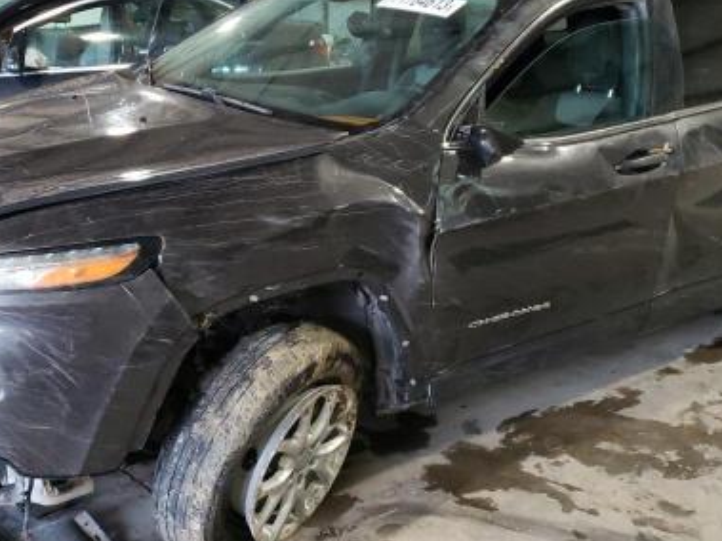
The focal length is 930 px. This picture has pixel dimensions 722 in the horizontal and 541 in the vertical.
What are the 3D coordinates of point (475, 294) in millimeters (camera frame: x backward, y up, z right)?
(-2649, -68, 326)

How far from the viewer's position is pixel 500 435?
3.21 m

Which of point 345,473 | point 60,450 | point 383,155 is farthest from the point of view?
point 345,473

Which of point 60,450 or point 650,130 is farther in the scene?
point 650,130

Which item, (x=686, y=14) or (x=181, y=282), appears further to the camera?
(x=686, y=14)

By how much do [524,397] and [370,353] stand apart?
1076 mm

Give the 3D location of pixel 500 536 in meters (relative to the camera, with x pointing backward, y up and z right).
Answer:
(-2.64, -0.76, 0.39)

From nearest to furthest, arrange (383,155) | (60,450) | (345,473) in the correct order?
(60,450), (383,155), (345,473)

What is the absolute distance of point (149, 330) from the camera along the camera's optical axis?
6.74 ft

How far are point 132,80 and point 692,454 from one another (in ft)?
7.55

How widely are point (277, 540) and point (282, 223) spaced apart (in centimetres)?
90

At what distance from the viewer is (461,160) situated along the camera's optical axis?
8.34 feet

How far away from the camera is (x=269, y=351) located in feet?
7.61

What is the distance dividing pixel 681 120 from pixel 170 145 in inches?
68.6

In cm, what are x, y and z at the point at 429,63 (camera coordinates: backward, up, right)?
(-272, 61, 20)

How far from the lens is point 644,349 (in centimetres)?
397

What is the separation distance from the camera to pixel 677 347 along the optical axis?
401cm

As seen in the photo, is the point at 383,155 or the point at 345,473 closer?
the point at 383,155

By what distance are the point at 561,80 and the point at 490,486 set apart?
4.18 feet

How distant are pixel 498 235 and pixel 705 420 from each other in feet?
4.26

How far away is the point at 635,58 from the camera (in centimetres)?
305

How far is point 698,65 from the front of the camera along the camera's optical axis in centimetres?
321

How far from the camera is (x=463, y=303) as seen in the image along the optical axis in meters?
2.63
